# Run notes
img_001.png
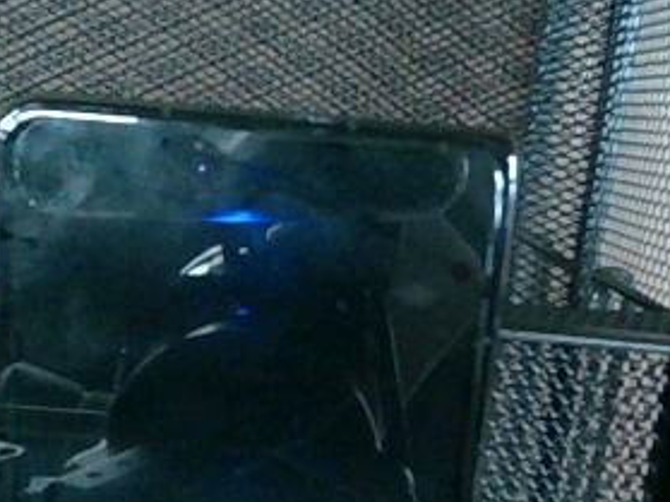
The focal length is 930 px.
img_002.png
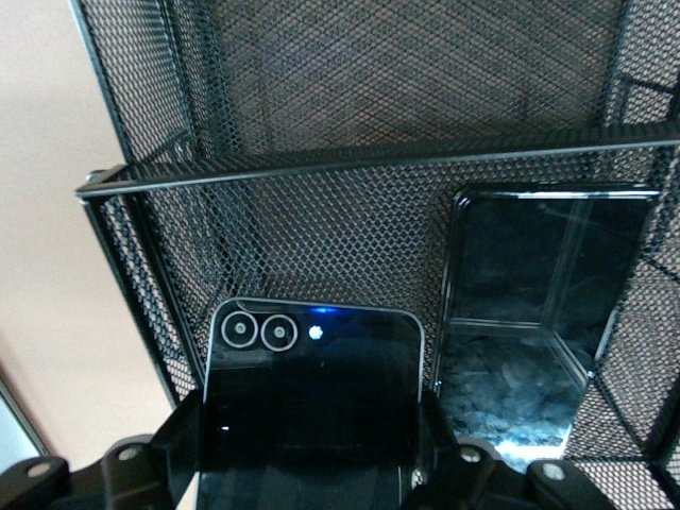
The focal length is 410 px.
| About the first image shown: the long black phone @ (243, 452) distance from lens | 134 mm |
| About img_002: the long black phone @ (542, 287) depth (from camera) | 163 mm |
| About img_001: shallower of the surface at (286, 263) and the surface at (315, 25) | the surface at (286, 263) |
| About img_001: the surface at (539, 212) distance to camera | 279 mm |
